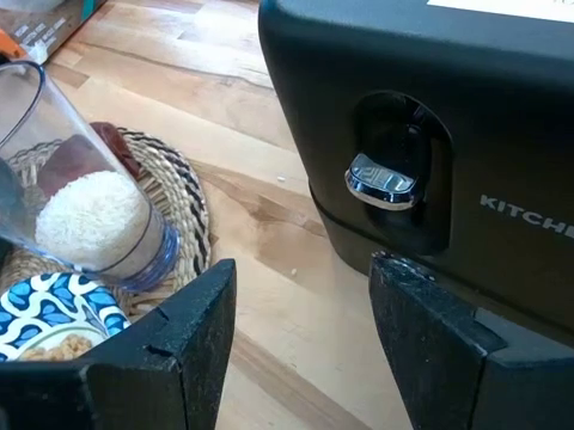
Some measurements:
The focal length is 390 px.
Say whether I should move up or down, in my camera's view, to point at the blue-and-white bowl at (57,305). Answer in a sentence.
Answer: Going by the hand-eye camera, the hand must shift toward the blue-and-white bowl at (57,305) down.
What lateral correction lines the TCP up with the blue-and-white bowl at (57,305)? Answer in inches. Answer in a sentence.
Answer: Taken left-right from the claw, the blue-and-white bowl at (57,305) is located 6.1 inches left.
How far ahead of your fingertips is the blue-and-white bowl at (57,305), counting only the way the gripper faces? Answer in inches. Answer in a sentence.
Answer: In the pointing direction, the distance still to close between the jaws and the blue-and-white bowl at (57,305) is 4.9 inches.
